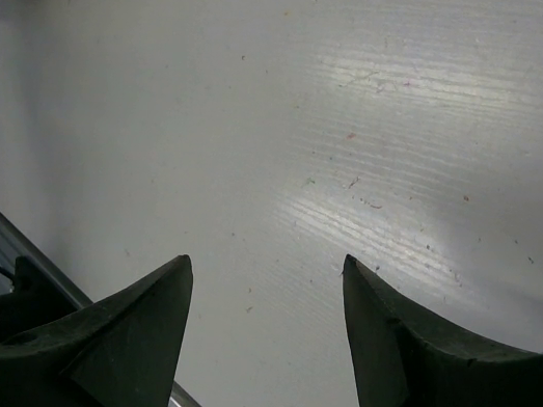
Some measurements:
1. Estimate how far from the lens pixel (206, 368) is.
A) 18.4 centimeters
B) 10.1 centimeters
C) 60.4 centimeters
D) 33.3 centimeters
D) 33.3 centimeters
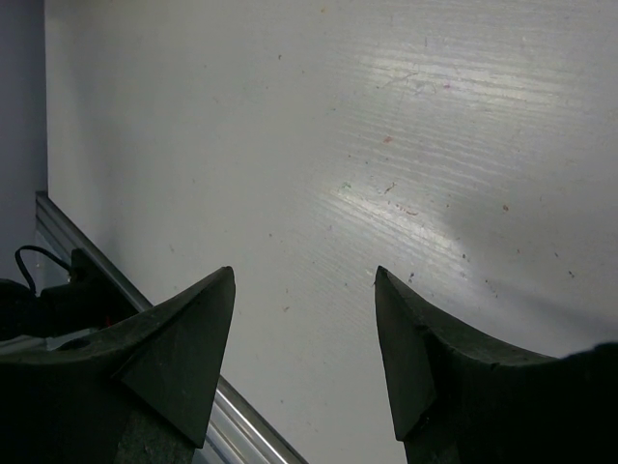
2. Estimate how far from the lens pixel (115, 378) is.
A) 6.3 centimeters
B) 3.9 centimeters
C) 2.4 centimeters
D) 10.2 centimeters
A) 6.3 centimeters
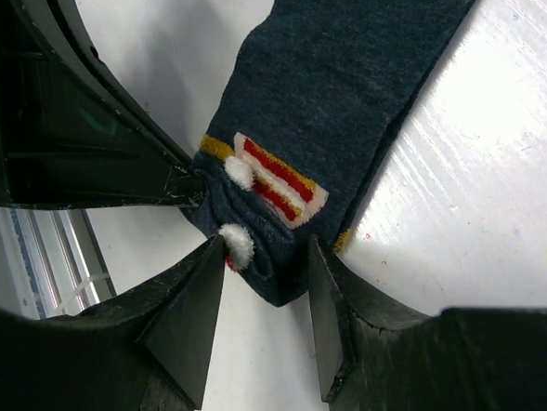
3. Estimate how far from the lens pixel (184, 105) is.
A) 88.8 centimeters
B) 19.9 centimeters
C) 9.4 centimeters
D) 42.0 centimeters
B) 19.9 centimeters
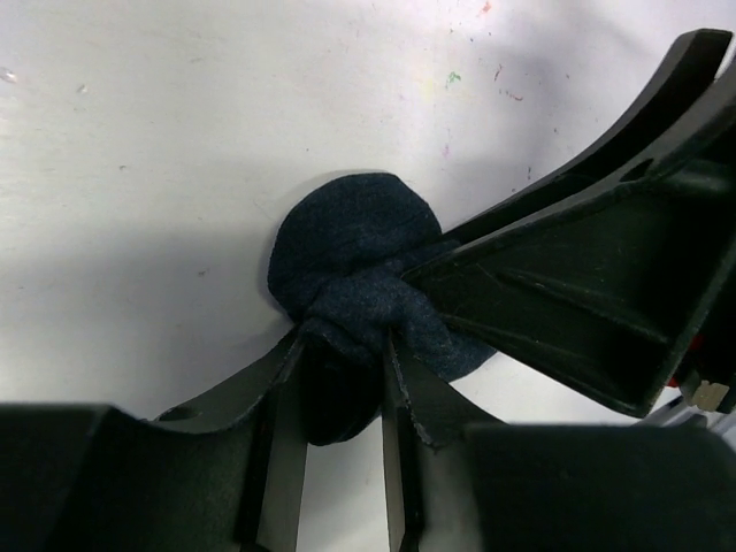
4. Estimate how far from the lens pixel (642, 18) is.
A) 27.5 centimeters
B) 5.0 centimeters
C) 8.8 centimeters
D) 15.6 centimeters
A) 27.5 centimeters
